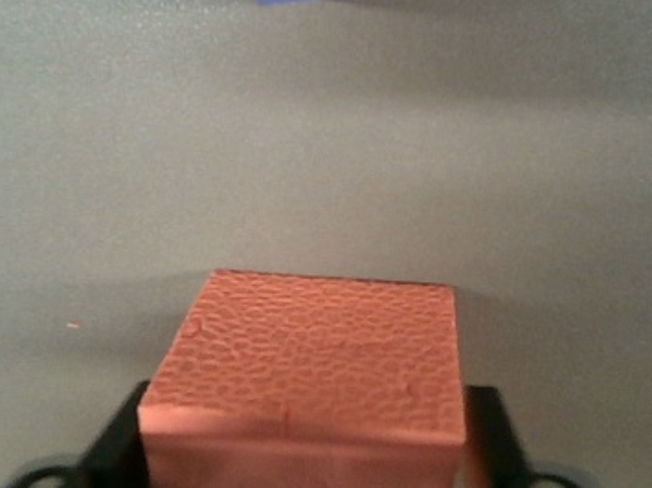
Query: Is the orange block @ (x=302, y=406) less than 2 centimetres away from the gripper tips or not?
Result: No
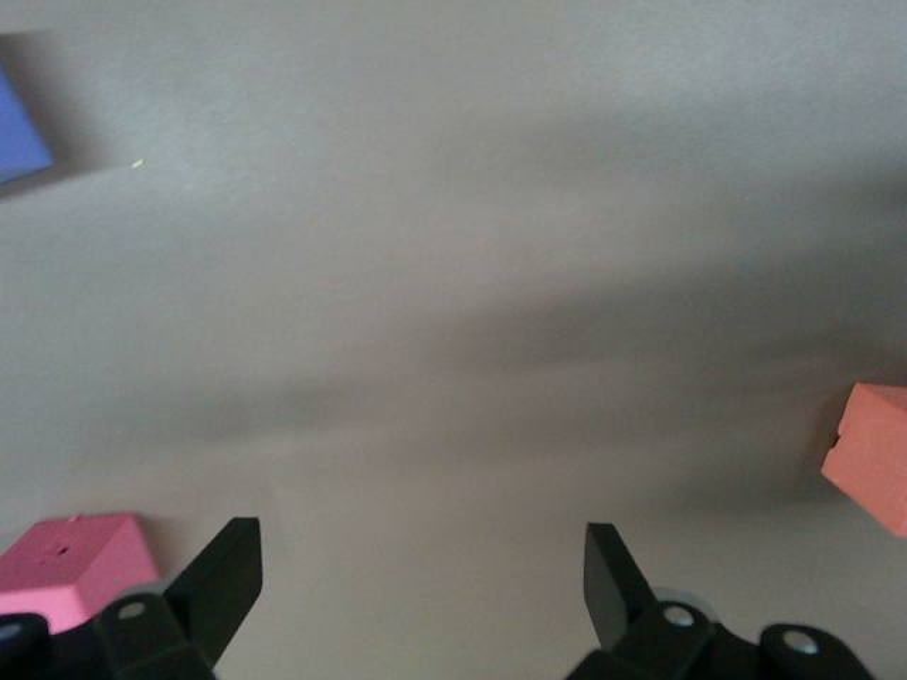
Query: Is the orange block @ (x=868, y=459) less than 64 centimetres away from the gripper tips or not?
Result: Yes
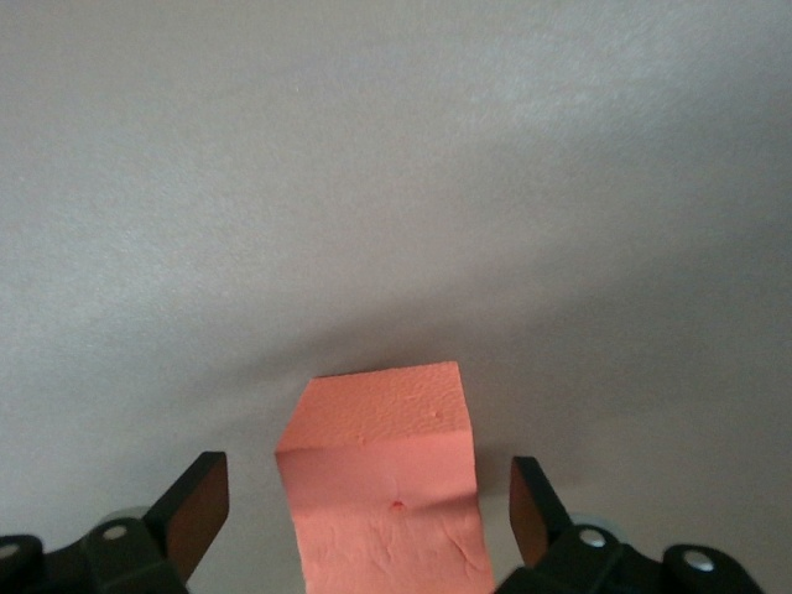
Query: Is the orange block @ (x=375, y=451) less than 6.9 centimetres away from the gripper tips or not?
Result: Yes
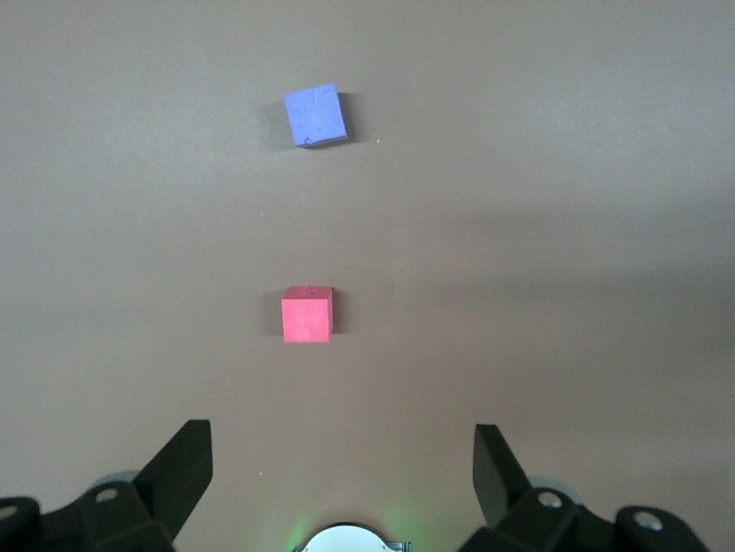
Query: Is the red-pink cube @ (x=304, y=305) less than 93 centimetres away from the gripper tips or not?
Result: Yes
